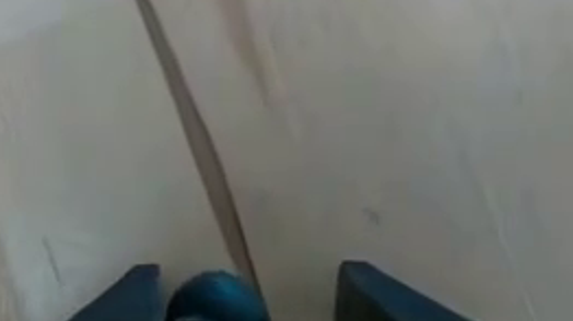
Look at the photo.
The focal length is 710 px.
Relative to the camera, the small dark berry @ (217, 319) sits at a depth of 0.10 m.
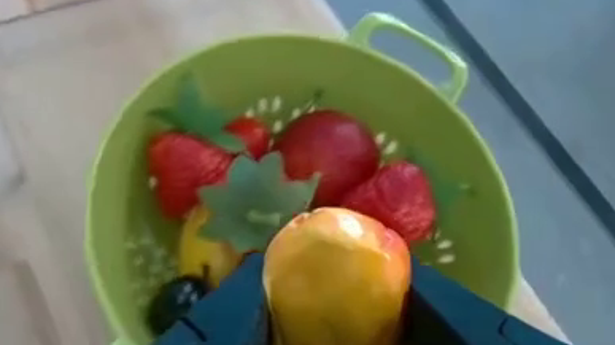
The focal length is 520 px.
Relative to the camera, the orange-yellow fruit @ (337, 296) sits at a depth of 0.09 m.
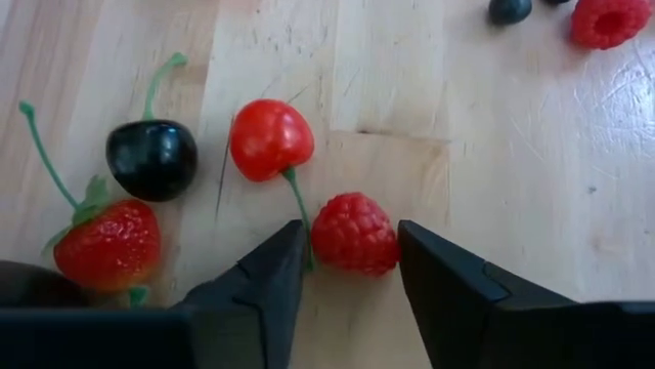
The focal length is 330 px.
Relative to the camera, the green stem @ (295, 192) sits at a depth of 0.11 m.
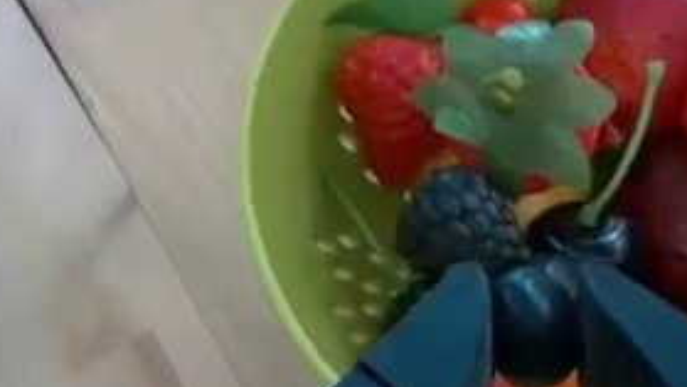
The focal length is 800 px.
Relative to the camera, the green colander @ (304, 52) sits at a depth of 0.17 m.
